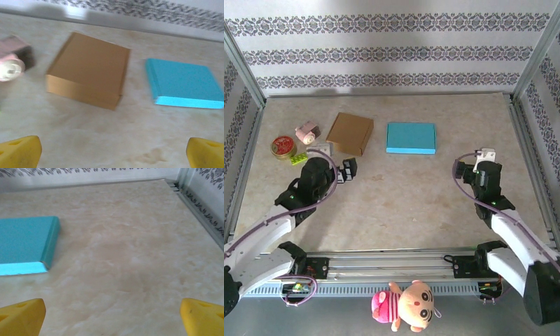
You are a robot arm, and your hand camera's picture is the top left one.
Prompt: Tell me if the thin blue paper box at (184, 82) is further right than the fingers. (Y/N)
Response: Y

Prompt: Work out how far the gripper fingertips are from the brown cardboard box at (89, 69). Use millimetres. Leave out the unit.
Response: 228

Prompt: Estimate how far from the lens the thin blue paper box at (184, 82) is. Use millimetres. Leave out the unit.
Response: 373

